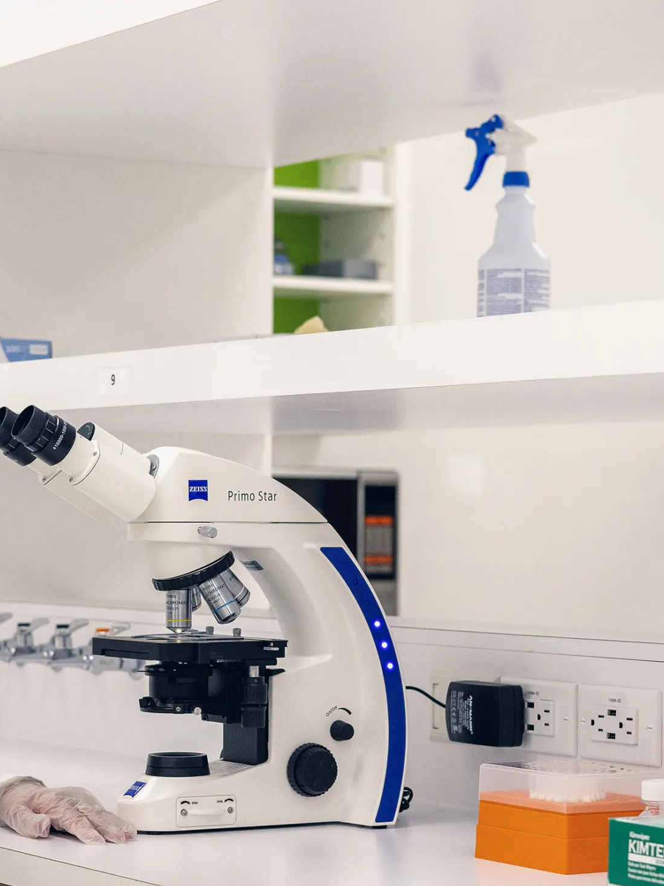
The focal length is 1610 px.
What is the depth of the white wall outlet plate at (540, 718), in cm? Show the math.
Edge pixels: (430, 708), (577, 720)
Actual size ≈ 16.8 cm
Size in the image = √((577 − 430)² + (720 − 708)²) = 147 px
Distance = focal length × actual size / size in the image = 1610 × 16.8 / 147 = 184.0 cm
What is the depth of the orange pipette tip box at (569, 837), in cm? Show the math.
Edge pixels: (479, 803), (643, 809)
Actual size ≈ 16.0 cm
Size in the image = √((643 − 479)² + (809 − 803)²) = 164 px
Distance = focal length × actual size / size in the image = 1610 × 16.0 / 164 = 157.1 cm
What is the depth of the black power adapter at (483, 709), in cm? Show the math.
Edge pixels: (442, 707), (524, 707)
Actual size ≈ 9.4 cm
Size in the image = 524 − 442 = 82 px
Distance = focal length × actual size / size in the image = 1610 × 9.4 / 82 = 184.6 cm
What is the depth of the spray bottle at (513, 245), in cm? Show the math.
Edge pixels: (498, 114), (516, 312)
Actual size ≈ 22.8 cm
Size in the image = √((516 − 498)² + (312 − 114)²) = 199 px
Distance = focal length × actual size / size in the image = 1610 × 22.8 / 199 = 184.5 cm
